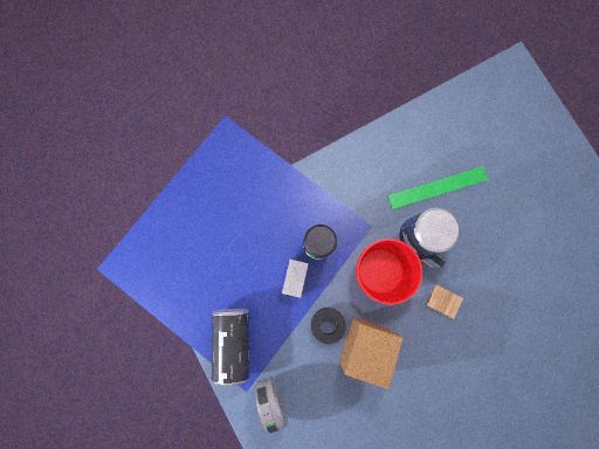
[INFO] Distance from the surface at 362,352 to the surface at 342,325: 0.09 m
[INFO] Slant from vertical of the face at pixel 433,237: 90 deg
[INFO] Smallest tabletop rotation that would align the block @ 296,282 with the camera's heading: 13 deg
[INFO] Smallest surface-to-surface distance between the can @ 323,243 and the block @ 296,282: 0.01 m
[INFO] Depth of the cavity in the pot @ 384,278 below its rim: 0.07 m
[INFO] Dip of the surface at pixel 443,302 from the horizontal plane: 0 deg
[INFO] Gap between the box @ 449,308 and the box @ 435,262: 0.03 m
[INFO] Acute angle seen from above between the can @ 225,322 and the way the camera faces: 1 deg
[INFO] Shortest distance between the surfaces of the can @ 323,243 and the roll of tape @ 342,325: 0.09 m
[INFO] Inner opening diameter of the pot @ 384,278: 0.11 m
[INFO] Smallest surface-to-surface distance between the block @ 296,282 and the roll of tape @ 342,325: 0.04 m
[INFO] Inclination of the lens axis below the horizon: 83 deg
